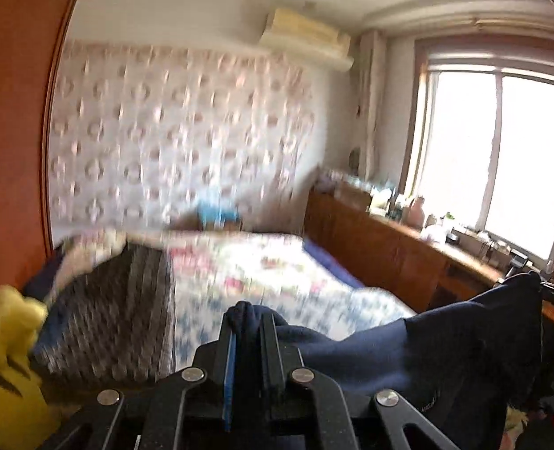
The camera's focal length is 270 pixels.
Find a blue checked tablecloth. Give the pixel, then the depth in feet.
Blue checked tablecloth not visible.
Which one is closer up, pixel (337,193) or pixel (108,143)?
Pixel (108,143).
